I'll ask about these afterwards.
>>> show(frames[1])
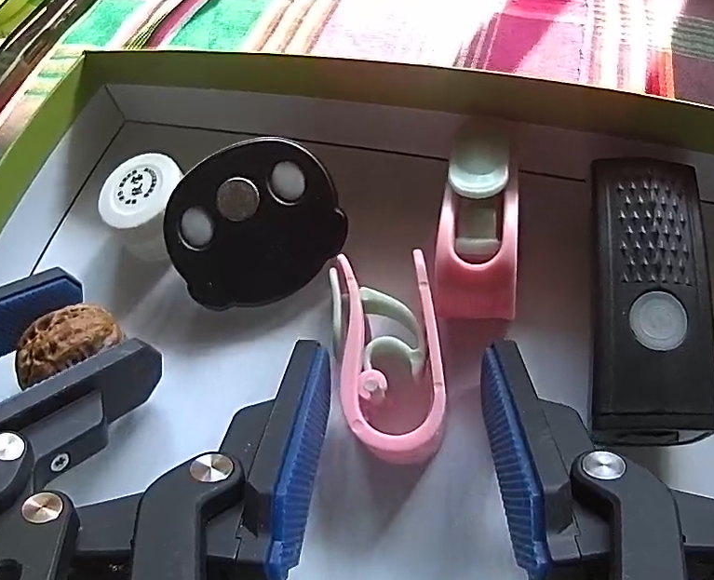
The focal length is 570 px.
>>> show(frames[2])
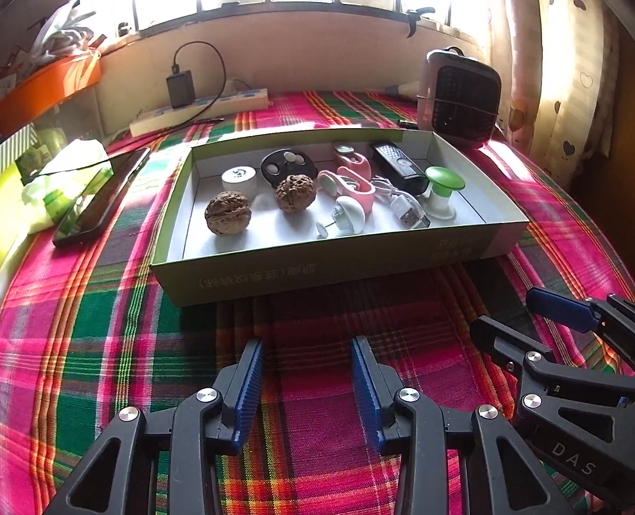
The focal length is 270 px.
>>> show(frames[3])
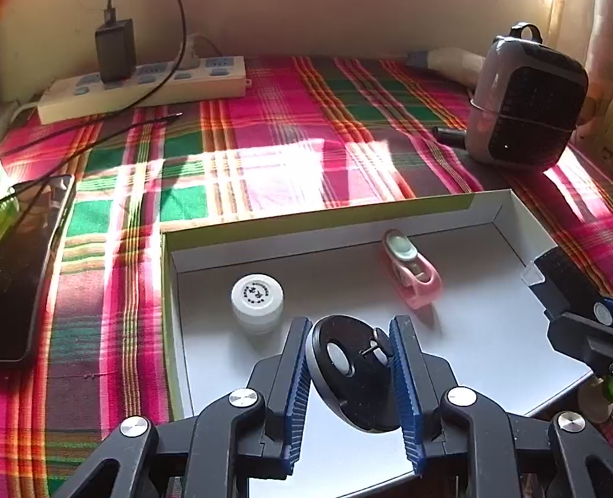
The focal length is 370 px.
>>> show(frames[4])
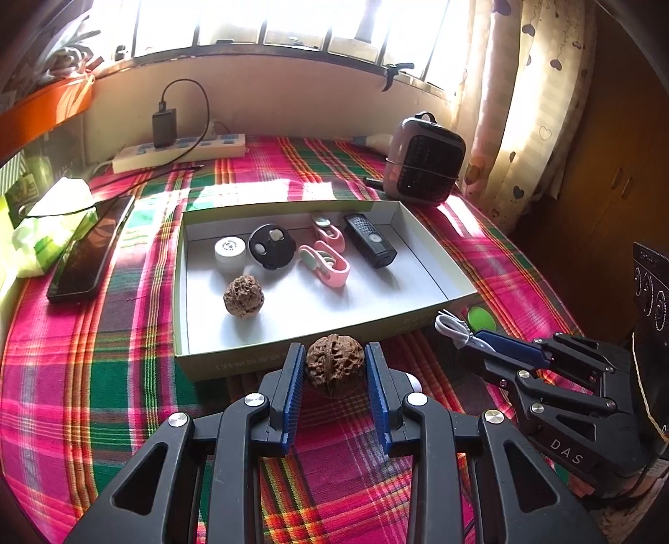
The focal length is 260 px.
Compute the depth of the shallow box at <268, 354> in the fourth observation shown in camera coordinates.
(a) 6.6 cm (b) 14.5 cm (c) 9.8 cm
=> (b)
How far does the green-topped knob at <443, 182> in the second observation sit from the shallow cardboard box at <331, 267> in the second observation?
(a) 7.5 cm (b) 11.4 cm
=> (b)
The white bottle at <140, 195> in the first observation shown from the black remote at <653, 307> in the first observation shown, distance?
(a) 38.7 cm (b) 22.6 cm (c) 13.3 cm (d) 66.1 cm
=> (c)
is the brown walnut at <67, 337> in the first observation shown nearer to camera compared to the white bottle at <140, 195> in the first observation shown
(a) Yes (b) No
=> (a)
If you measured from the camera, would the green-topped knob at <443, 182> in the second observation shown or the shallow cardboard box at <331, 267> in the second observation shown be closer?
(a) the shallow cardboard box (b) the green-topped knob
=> (a)
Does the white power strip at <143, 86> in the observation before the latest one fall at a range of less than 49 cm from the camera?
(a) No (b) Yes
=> (b)
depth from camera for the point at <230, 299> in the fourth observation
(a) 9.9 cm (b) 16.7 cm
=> (b)
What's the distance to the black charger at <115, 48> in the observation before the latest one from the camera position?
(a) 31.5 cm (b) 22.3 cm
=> (a)
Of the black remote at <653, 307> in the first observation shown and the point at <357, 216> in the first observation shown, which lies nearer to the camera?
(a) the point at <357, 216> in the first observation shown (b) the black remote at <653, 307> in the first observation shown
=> (b)
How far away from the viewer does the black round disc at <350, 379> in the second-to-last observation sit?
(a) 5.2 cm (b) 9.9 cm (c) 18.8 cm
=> (b)
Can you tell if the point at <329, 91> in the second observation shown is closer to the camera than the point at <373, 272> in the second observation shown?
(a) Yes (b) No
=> (b)
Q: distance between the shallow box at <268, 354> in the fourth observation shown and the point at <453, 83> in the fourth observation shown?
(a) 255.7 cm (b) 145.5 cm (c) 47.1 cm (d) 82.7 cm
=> (d)
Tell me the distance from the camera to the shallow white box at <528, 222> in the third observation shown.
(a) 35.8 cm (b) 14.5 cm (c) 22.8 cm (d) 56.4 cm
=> (c)
